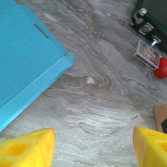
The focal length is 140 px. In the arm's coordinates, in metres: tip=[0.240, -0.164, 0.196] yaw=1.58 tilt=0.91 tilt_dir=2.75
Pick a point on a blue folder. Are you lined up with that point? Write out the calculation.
Blue folder: at (10, 59)
Spot straight below the gripper: (47, 135)
Error right in the image ≈ -0.083 m
Error up in the image ≈ 0.122 m
Image right, in the arm's axes = (cos(yaw), sin(yaw)) = (cos(1.58), sin(1.58)) = (-0.009, 1.000)
Image up, in the arm's axes = (-sin(yaw), cos(yaw)) = (-1.000, -0.009)
Move = error right * image right + error up * image up = -0.083 * (-0.009, 1.000) + 0.122 * (-1.000, -0.009) = (-0.121, -0.084) m
Goal = tip + move = (0.240, -0.164) + (-0.121, -0.084) = (0.119, -0.248) m
Distance to move = sqrt((-0.121)^2 + (-0.084)^2) = 0.147 m
Lined up (within 0.02 m)? 0.147 >= 0.02, so no
